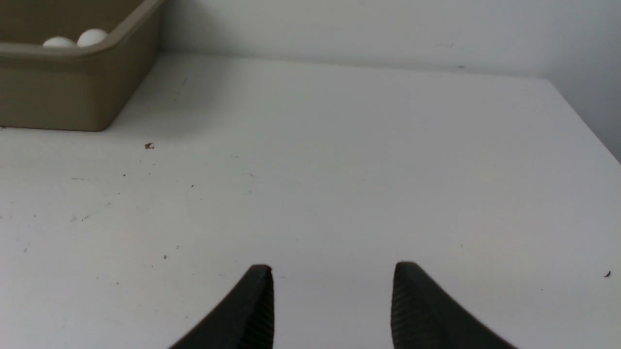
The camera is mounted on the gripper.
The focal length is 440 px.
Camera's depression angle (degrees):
38
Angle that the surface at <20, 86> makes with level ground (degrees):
73
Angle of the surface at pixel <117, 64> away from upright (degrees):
16
